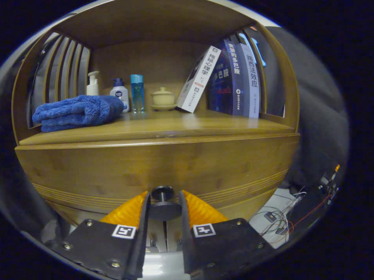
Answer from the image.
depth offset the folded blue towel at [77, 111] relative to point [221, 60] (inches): -6
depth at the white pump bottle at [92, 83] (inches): 12
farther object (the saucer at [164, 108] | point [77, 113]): saucer at [164, 108]
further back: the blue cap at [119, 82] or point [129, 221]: blue cap at [119, 82]
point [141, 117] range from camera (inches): 9
